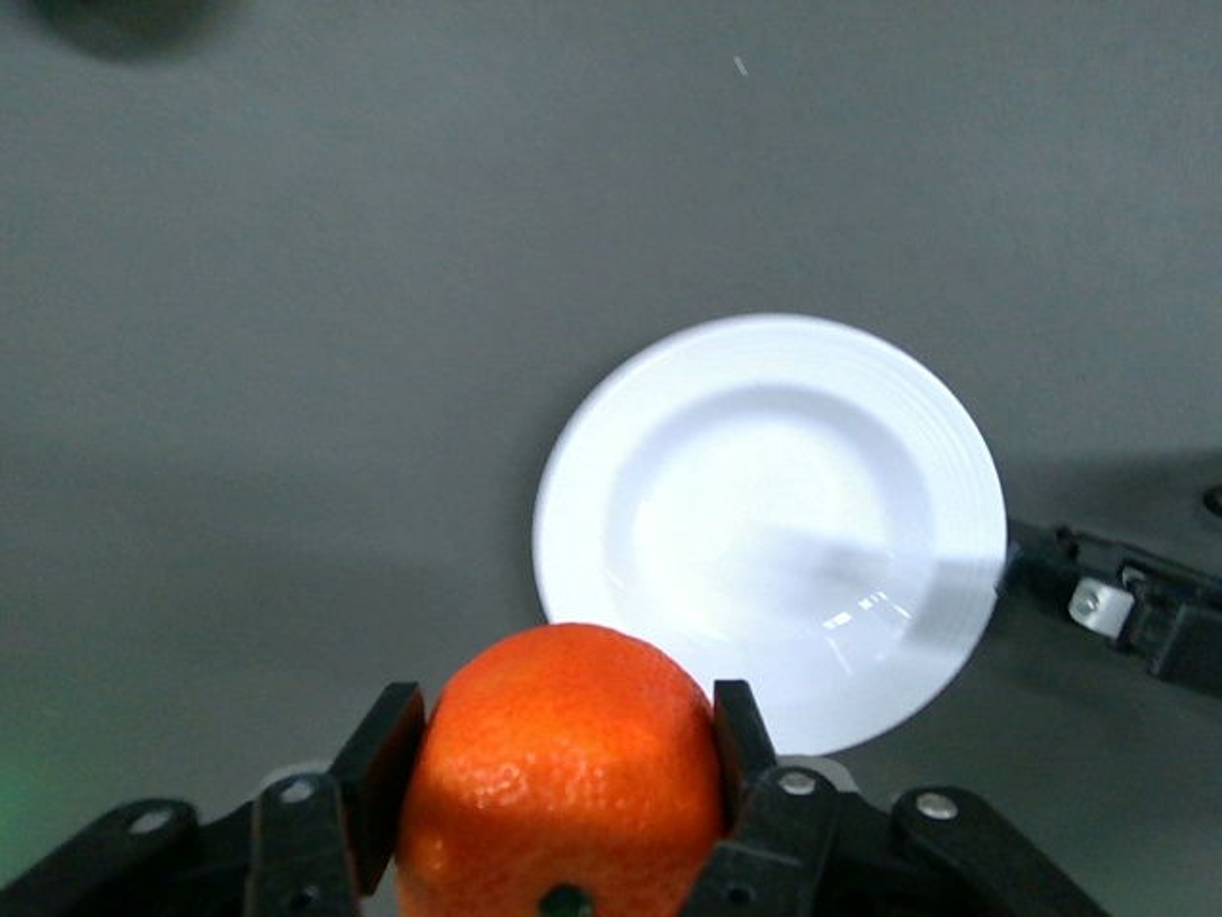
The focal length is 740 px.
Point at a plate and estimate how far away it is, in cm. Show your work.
Position in the image: (770, 501)
Edge pixels: (583, 403), (980, 631)
Size in the image = √((980 - 583)² + (631 - 403)²) = 458 px
Real size ≈ 21.9 cm
Depth = focal length × real size / size in the image = 740 × 21.9 / 458 = 35.4 cm
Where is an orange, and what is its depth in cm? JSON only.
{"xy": [566, 782], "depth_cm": 11.7}
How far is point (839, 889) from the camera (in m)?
0.105
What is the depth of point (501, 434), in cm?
37.8
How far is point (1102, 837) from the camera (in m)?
0.404
